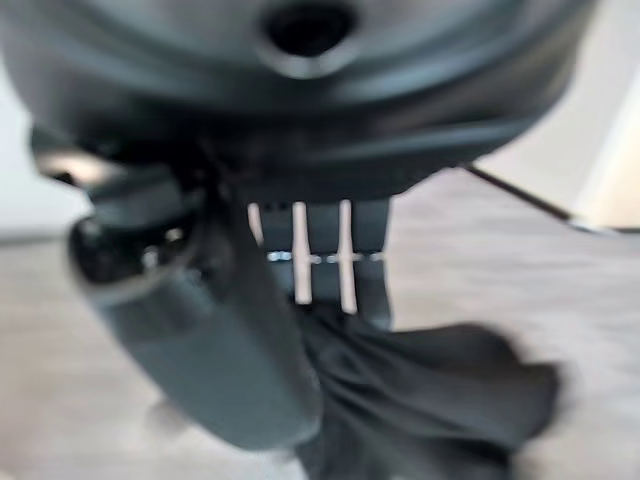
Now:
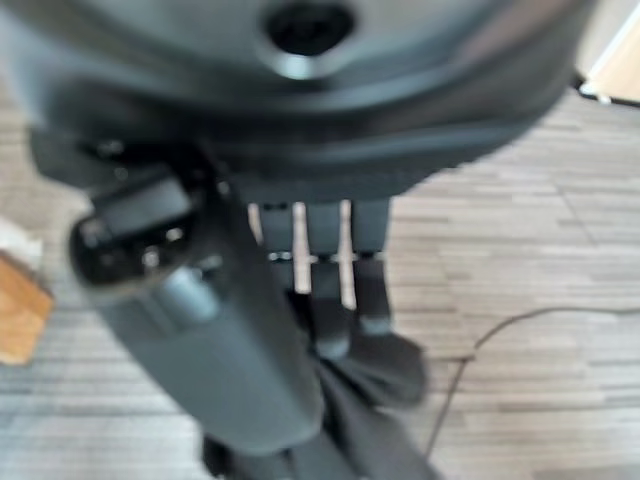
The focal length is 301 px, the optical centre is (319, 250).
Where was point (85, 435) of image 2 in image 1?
out of view
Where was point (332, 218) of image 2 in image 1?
moved
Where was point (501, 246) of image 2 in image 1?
[621, 423]
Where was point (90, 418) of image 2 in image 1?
out of view
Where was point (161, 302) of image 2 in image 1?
on the gripper
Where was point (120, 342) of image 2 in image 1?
on the gripper
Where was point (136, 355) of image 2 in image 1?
on the gripper
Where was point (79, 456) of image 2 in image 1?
out of view
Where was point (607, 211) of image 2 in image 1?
out of view
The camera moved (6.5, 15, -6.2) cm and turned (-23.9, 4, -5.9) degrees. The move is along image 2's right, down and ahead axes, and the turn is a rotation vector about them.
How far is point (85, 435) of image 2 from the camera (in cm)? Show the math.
Same point in image 1: out of view, so can't triangulate
Estimated depth ≈ 57.7 cm
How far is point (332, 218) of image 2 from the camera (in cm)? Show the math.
Same point in image 1: it moved, so can't triangulate
Estimated depth ≈ 11.4 cm
